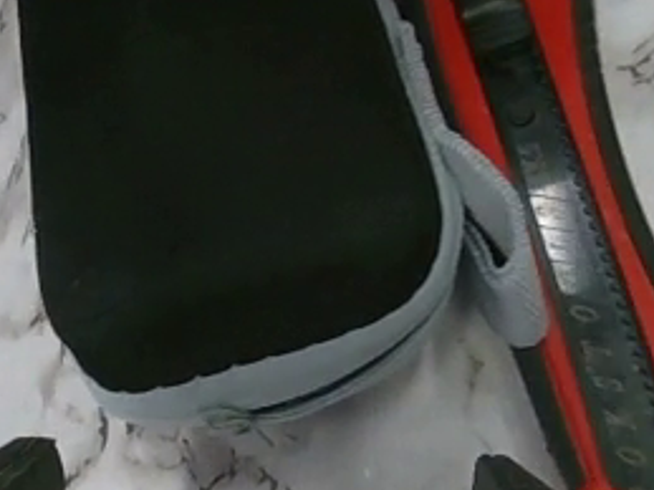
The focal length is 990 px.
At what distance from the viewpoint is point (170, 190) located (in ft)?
0.534

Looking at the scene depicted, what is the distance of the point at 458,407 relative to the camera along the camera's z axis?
0.196 m

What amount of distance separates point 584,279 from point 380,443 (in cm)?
5.1

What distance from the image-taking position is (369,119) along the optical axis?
0.168 meters

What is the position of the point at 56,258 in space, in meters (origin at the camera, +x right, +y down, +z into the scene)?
(-0.045, 0.003, 0.164)

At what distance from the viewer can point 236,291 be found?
15.8cm

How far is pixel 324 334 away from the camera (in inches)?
6.39

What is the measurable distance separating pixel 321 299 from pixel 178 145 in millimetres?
35

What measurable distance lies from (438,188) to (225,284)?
3.9 centimetres

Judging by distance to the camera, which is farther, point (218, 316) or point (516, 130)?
point (516, 130)

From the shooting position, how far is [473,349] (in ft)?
0.653

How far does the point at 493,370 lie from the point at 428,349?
0.045ft

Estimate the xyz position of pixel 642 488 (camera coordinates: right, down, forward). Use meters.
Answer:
(0.054, 0.042, 0.168)

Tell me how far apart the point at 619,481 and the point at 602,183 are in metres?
0.056

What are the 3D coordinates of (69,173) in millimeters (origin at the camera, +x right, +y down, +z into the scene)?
(-43, -12, 167)

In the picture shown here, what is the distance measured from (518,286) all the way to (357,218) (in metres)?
0.036

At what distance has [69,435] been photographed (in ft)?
0.684

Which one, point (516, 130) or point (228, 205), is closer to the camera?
point (228, 205)

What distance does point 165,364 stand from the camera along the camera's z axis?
161mm

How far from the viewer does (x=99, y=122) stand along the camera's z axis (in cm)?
16.9
